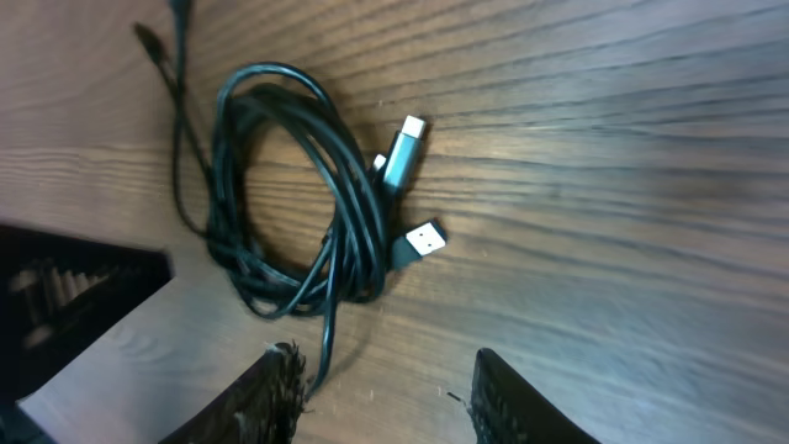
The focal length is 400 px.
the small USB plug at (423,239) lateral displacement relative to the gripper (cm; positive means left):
-1.3
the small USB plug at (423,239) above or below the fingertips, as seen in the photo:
above
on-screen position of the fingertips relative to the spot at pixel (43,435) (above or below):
above
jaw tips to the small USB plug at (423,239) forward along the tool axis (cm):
7.5
